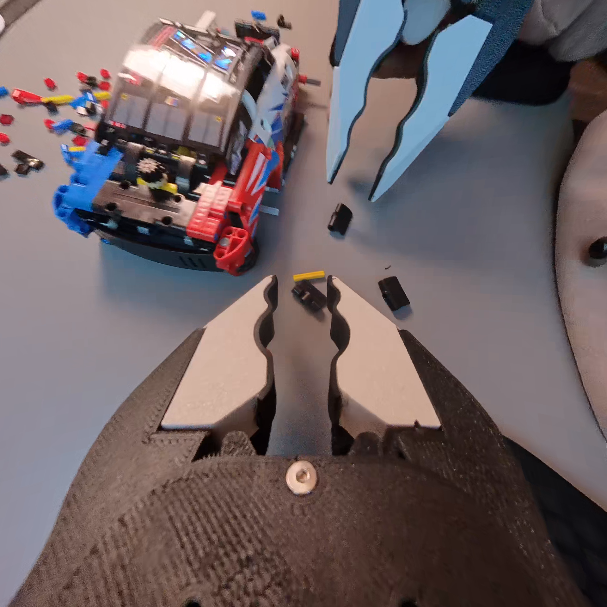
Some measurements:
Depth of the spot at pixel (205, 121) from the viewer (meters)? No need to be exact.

Depth: 0.15 m.

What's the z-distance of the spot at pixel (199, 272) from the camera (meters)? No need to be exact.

Approximately 0.19 m.

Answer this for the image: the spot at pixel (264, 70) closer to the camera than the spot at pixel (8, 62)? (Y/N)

Y

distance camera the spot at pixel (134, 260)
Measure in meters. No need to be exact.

Roughly 0.19 m.

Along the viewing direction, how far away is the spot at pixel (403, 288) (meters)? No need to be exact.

Looks like 0.20 m.

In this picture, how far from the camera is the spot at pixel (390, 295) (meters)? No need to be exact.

About 0.19 m.

